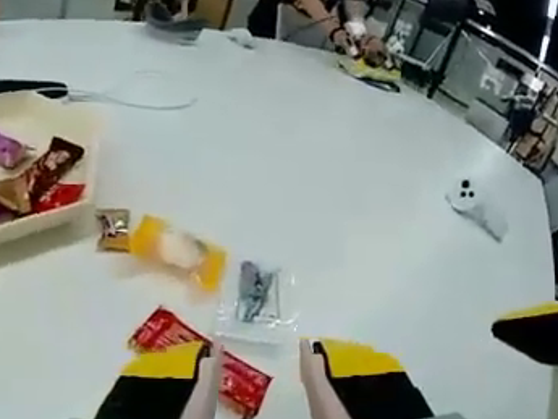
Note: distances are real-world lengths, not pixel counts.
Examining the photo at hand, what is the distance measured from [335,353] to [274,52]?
3.518 feet

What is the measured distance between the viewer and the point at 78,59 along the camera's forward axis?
0.478 meters

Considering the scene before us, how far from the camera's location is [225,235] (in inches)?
11.28

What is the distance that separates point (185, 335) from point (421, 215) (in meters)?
0.376

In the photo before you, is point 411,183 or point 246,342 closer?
point 246,342

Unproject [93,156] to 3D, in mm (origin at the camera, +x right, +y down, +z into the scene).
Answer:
(-157, -43, 255)

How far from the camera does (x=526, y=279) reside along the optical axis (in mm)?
430

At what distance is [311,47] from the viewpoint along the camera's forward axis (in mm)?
1423

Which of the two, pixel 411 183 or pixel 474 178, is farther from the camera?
pixel 474 178

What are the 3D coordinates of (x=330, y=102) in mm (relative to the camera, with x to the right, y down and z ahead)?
(120, -241, 746)

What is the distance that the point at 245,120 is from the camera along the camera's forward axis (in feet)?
1.615

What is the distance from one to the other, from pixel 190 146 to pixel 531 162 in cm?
518.4

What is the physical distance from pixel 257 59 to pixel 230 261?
0.756m

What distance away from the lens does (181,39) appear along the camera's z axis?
2.414 feet

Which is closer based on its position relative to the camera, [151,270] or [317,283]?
[151,270]

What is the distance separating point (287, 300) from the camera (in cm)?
25.4

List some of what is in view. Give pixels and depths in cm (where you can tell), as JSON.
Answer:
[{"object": "yellow wrapped snack", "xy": [180, 253], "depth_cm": 22.6}, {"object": "white worktop", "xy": [343, 172], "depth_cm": 47.0}, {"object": "red snack bar", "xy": [243, 387], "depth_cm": 17.3}, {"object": "little brown sweet", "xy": [114, 227], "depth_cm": 23.4}, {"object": "small clear packet", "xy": [254, 296]}]

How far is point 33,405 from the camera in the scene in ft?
0.400
